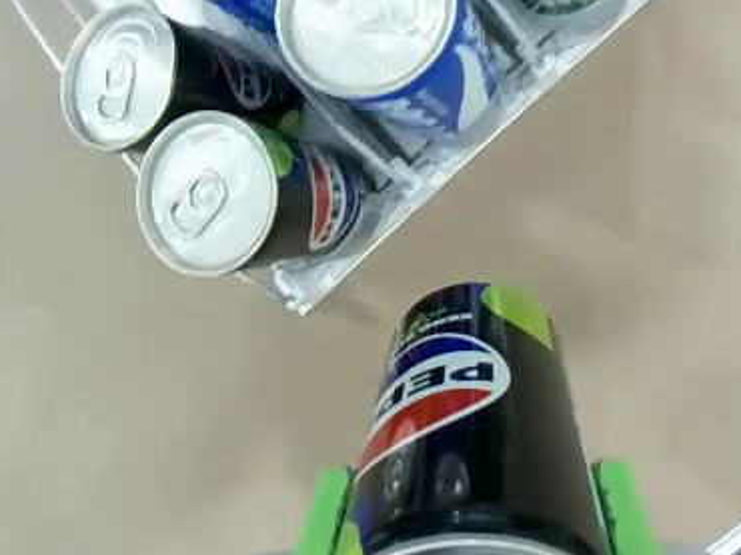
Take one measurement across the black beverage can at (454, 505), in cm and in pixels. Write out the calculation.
True size ≈ 4.2 cm
Opposite edges: (349, 505), (595, 505)
Size in the image = 595 - 349 = 246 px
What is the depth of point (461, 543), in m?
0.099
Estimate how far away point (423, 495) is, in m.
0.110
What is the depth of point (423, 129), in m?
0.274
